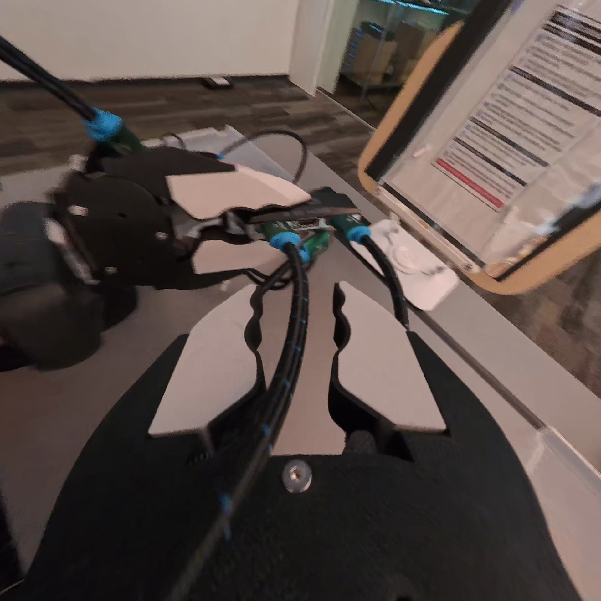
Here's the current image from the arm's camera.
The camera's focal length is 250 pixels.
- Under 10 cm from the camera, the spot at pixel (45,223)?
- no
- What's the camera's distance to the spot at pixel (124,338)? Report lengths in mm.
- I'd estimate 349 mm.
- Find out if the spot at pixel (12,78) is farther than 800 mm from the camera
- yes
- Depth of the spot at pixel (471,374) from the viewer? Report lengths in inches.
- Around 17.6 in.
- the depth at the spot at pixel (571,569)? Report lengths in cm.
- I'd estimate 32.3 cm.
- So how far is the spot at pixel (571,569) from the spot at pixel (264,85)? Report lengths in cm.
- 366.5 cm or so.
